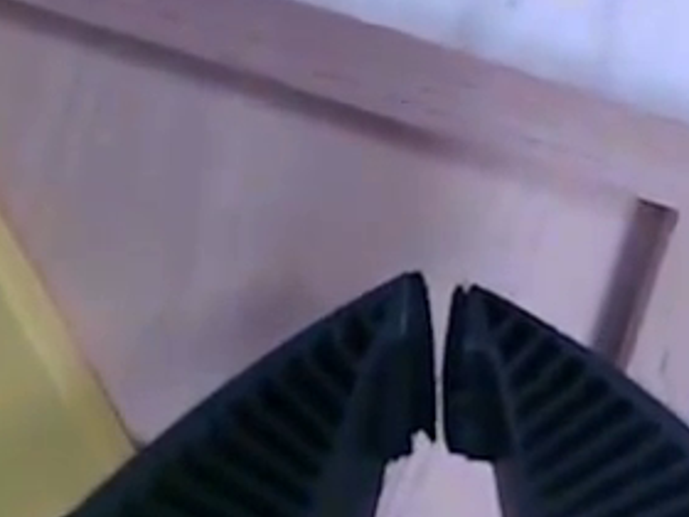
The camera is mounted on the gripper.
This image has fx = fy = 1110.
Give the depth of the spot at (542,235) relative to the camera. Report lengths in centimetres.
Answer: 13.9 centimetres.
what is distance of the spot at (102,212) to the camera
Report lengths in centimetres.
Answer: 14.4 centimetres.
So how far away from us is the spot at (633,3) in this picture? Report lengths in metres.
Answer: 0.134 metres.
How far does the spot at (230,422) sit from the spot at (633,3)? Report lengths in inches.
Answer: 2.8 inches.
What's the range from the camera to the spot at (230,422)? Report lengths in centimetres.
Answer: 10.8 centimetres.
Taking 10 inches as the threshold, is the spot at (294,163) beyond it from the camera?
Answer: No.
